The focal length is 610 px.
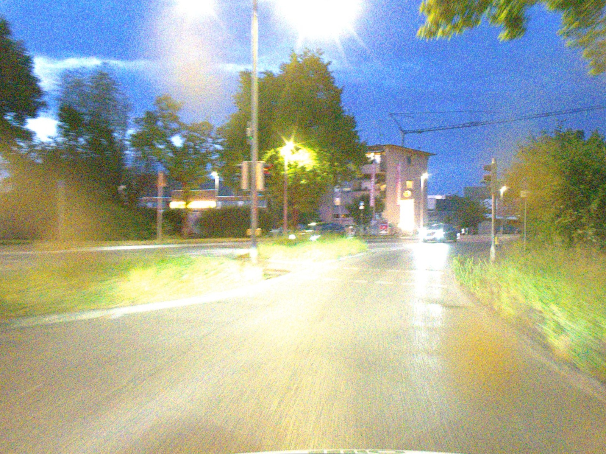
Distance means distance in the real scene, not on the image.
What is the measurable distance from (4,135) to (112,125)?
895 centimetres

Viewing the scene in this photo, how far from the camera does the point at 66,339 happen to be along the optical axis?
24.2ft

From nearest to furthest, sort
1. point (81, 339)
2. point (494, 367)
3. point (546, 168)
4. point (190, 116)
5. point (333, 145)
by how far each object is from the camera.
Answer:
point (494, 367) → point (81, 339) → point (546, 168) → point (190, 116) → point (333, 145)

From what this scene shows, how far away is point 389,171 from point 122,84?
3750cm

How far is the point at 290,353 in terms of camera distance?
693 centimetres

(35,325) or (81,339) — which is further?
(35,325)

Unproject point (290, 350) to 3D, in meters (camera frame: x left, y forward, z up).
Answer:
(0.14, 6.99, -1.34)

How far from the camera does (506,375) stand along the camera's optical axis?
20.2ft

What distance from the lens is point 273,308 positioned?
10.3 metres

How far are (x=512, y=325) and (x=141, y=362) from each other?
18.0ft

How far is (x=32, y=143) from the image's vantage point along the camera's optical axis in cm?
3615

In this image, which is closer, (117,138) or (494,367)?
(494,367)

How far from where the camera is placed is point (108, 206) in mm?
35021

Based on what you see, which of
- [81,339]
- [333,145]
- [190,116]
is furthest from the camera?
[333,145]

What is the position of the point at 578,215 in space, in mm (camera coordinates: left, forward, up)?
(-7720, 16847, 306)

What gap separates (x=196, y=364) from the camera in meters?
6.34

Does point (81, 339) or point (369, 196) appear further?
point (369, 196)

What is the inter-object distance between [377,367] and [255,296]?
18.9ft

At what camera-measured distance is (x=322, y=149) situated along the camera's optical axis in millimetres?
40609

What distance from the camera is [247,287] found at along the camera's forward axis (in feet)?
42.8

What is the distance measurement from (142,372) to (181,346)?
135 cm

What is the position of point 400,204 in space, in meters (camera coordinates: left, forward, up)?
(-9.63, 59.70, 2.06)

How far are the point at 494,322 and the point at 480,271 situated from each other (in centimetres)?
573
